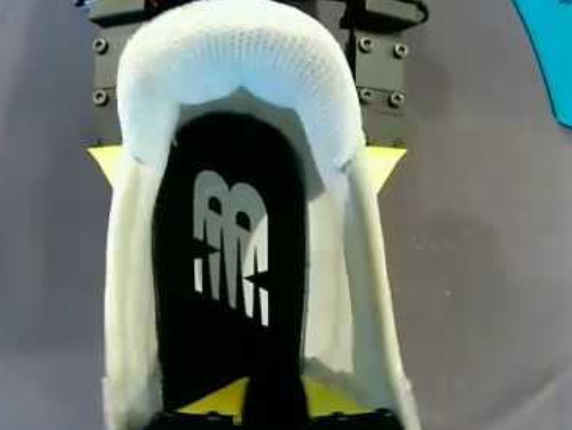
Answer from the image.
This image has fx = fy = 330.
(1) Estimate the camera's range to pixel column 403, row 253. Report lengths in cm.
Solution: 16.3 cm
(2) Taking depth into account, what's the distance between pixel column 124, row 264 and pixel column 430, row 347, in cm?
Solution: 16.2 cm
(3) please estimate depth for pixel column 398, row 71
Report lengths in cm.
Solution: 11.3 cm
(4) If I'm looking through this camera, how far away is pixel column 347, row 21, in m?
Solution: 0.111 m
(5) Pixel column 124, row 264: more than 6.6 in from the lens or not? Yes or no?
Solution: No
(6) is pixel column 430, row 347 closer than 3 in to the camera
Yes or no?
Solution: No
